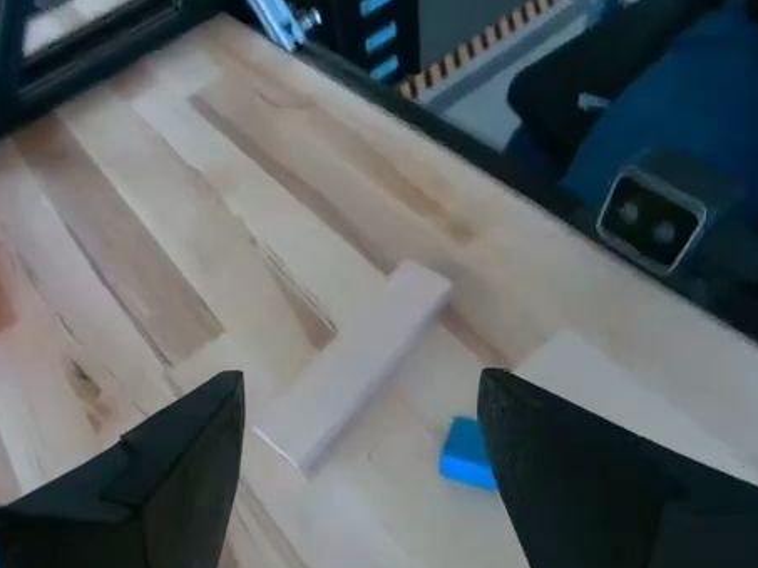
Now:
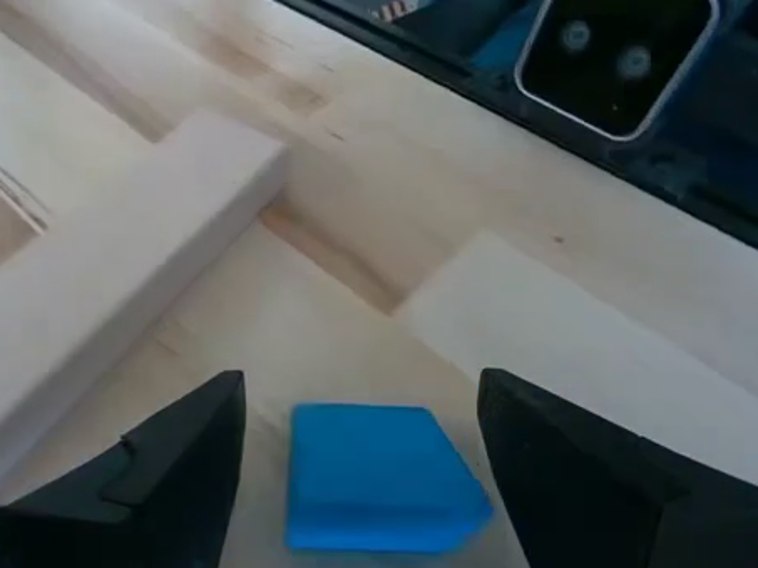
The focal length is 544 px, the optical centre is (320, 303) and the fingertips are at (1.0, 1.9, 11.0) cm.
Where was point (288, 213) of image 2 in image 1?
[452, 316]
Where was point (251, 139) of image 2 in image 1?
[435, 281]
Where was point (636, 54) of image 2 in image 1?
[667, 226]
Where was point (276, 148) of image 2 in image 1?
[448, 286]
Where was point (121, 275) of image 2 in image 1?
[376, 360]
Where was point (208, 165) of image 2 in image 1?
[413, 296]
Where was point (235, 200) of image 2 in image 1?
[427, 315]
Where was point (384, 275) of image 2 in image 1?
[503, 356]
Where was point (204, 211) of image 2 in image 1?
[412, 325]
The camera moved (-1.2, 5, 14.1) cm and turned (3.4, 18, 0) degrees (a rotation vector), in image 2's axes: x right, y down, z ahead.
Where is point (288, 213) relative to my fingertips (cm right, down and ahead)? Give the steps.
In image 1: (452, 316)
Lens distortion: small
Without the rotation = (452, 316) rotated by (-3.4, -18, 0) degrees = (279, 348)
Shift in y = 348 - 213 = 135 px
Pixels from centre = 348 - 303 = 45 px
Depth = (focal length * move down - pixels from centre * move ahead) / shift = (544 * 5 - 45 * 14.1) / 135 = (2720 - 634.5) / 135 = 2085.5 / 135 = 15.4 cm
Right of the camera = (x - centre x) * depth / focal length = (288 - 320) * 15.4 / 544 = -0.9 cm
Down from the camera = (y - centre y) * depth / focal length = (213 - 303) * 15.4 / 544 = -2.5 cm
From the fingertips = (right, down, depth) - fingertips = (-0.9, -2.5, 15.4) - (1.0, 1.9, 11.0) = (-1.9, -4.4, 4.4) cm
Is that point where the fingertips would close? no
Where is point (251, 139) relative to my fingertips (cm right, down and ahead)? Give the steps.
In image 1: (435, 281)
Lens distortion: small
Without the rotation = (435, 281) rotated by (-3.4, -18, 0) degrees = (262, 314)
Shift in y = 314 - 139 = 175 px
Pixels from centre = 314 - 303 = 11 px
Depth = (focal length * move down - pixels from centre * move ahead) / shift = (544 * 5 - 11 * 14.1) / 175 = (2720 - 155.1) / 175 = 2564.9 / 175 = 14.7 cm
Right of the camera = (x - centre x) * depth / focal length = (251 - 320) * 14.7 / 544 = -1.9 cm
Down from the camera = (y - centre y) * depth / focal length = (139 - 303) * 14.7 / 544 = -4.4 cm
From the fingertips = (right, down, depth) - fingertips = (-1.9, -4.4, 14.7) - (1.0, 1.9, 11.0) = (-2.9, -6.3, 3.7) cm
Is that point where the fingertips would close? no
